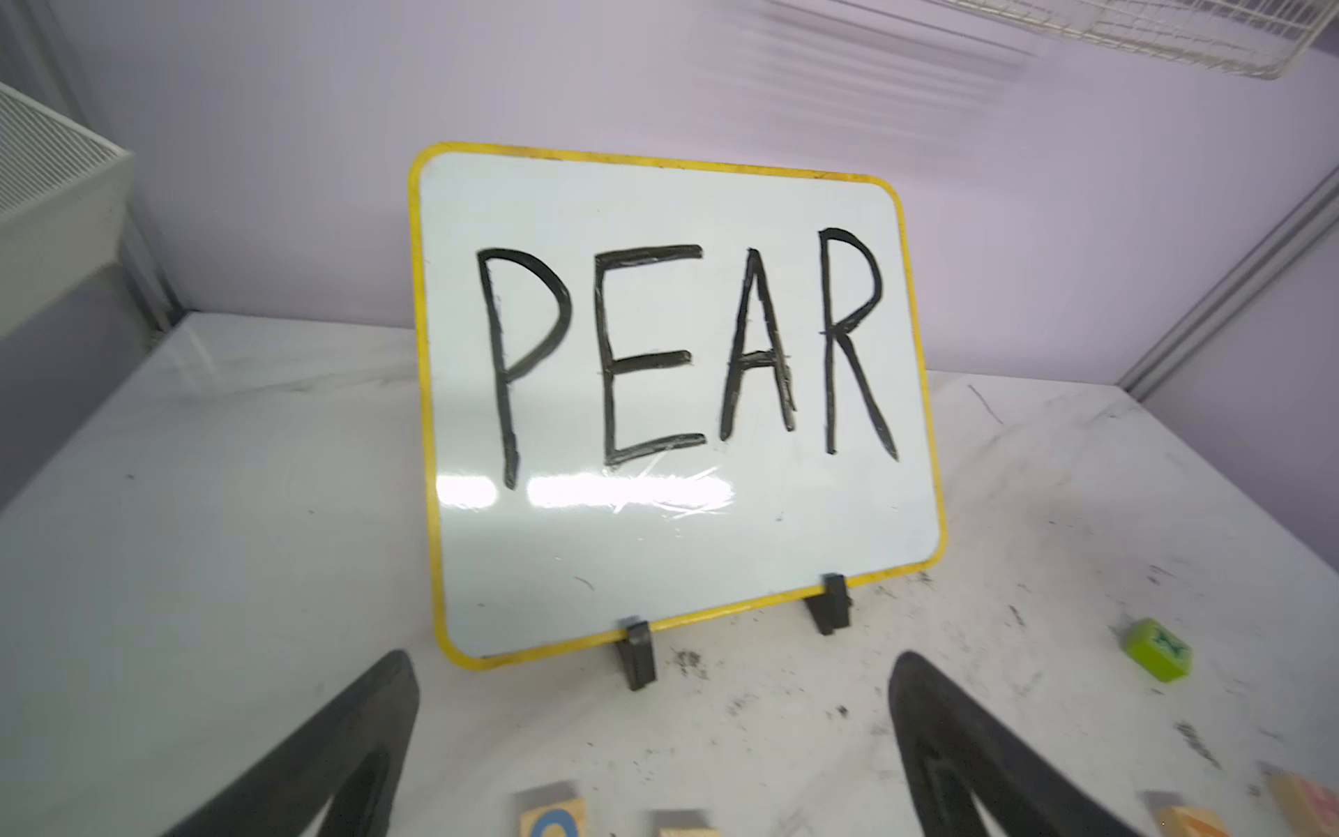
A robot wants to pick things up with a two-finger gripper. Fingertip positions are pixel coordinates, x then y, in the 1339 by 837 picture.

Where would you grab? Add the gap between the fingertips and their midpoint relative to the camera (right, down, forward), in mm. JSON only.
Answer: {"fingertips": [[1097, 632], [1209, 683]], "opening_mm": 79, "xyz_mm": [377, 174, 358]}

